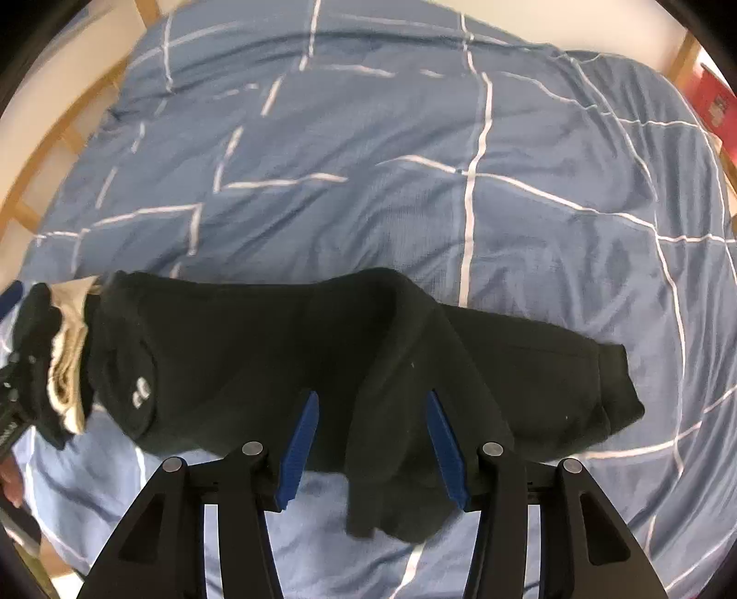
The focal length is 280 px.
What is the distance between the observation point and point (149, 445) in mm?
182

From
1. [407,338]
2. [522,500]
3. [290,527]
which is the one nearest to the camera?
[522,500]

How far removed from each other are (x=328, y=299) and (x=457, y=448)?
0.157 m

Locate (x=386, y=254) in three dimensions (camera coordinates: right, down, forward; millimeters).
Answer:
(13, -56, 254)

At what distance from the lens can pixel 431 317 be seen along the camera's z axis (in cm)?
18.1

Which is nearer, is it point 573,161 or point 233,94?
point 573,161

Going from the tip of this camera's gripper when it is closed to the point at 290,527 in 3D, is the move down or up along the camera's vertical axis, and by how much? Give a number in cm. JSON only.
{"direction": "down", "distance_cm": 14.8}

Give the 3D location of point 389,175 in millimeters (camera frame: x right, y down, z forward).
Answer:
(17, -139, 256)

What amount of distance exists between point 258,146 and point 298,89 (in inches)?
5.32

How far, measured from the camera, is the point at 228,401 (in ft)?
0.616

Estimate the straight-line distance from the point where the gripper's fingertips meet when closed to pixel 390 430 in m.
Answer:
0.044

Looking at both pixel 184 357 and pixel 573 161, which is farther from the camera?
pixel 573 161

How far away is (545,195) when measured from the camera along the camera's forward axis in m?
0.263

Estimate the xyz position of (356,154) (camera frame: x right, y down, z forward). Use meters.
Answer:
(-0.017, -0.173, 0.268)

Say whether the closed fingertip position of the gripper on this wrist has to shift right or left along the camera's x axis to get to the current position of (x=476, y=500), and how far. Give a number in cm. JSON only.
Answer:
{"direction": "right", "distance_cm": 2.7}

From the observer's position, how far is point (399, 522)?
0.543 ft

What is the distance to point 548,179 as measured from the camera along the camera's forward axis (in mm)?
265

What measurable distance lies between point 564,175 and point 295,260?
0.340 meters

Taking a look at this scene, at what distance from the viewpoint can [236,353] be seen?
8.07 inches

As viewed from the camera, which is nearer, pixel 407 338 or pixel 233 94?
pixel 407 338

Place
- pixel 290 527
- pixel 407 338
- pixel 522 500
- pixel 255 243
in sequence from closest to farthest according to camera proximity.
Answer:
1. pixel 522 500
2. pixel 407 338
3. pixel 290 527
4. pixel 255 243

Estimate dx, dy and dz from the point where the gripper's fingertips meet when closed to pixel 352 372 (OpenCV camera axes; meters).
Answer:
(-0.015, 0.003, 0.067)

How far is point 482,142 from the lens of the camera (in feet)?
0.861

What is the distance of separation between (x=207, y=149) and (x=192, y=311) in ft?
0.788

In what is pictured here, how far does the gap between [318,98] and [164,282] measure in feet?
0.989

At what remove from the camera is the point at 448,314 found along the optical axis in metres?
0.225

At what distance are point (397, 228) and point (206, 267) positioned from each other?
20.2cm
